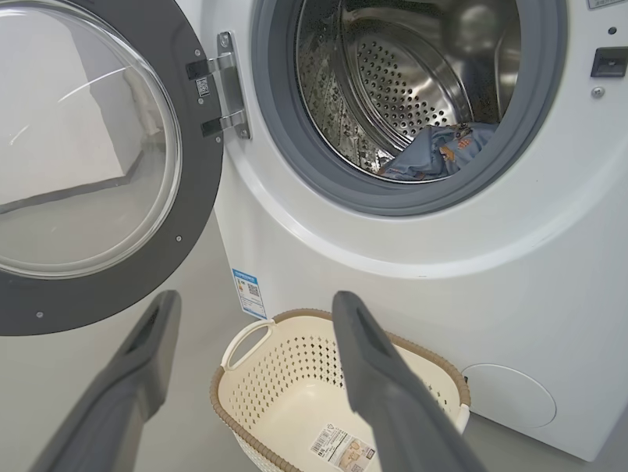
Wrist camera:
Let me know the depth of the spot at pixel 612,33. [centimeters] Round it.
31 cm
How far does the camera sit from the spot at pixel 40,106 (centimeters)? Round it.
33 cm
Could you estimate how far the spot at pixel 382,54 is from the camera (centimeters)? Round it.
70 cm
The spot at pixel 327,219 closer than 100 cm to the lens? Write 1 for yes and 0 for no.
1
